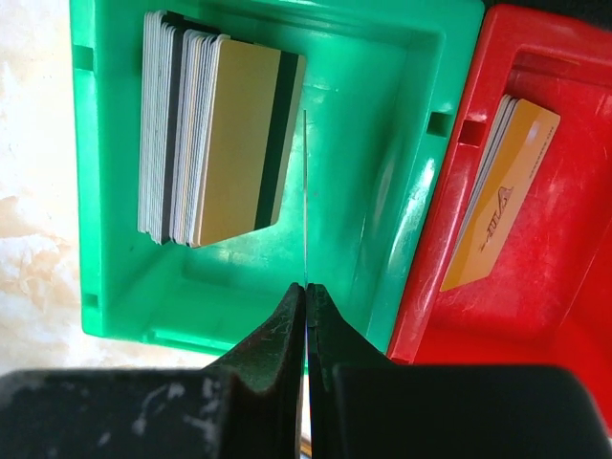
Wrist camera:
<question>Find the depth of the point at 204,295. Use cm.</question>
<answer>23.4</answer>
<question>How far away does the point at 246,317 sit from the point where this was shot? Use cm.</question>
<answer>22.3</answer>
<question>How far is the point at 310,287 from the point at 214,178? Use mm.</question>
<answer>67</answer>
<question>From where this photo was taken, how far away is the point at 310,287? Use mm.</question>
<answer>137</answer>
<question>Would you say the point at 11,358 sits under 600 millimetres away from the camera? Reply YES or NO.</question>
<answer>YES</answer>
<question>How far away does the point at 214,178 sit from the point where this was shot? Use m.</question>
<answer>0.174</answer>
